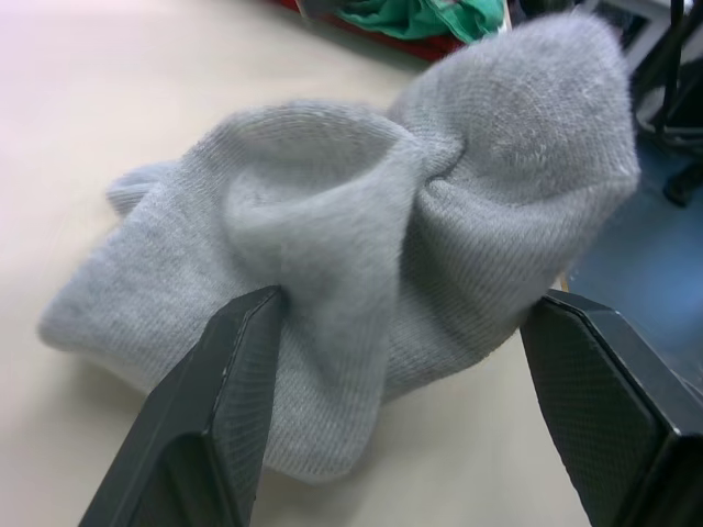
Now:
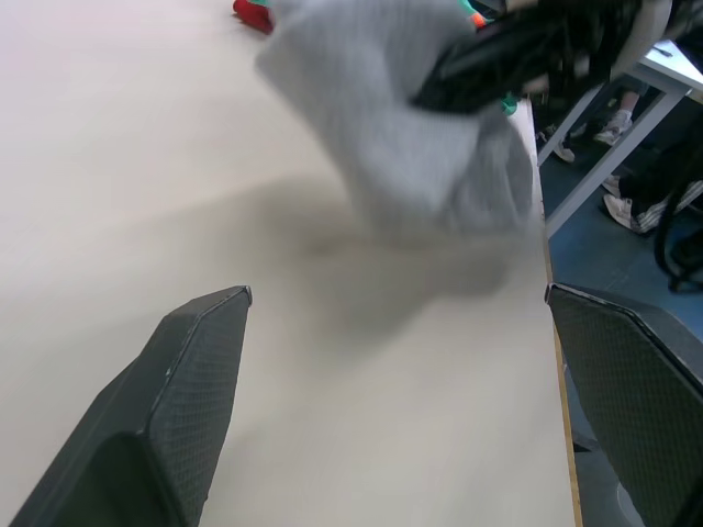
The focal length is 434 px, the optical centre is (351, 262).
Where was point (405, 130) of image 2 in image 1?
moved
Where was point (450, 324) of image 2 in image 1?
hidden
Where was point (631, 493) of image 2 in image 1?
on the gripper
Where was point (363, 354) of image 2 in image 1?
hidden
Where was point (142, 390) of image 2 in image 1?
on the gripper
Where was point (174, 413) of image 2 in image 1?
on the gripper
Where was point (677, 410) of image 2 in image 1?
on the gripper
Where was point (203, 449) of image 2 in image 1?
on the gripper
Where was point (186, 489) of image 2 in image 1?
on the gripper
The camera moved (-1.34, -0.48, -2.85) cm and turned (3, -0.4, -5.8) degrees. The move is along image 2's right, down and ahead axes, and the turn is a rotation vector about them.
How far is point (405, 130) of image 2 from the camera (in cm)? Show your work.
In image 1: it moved, so can't triangulate
Depth ≈ 15.7 cm
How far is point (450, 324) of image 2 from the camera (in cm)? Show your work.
In image 1: hidden, so can't triangulate
Depth ≈ 19.4 cm
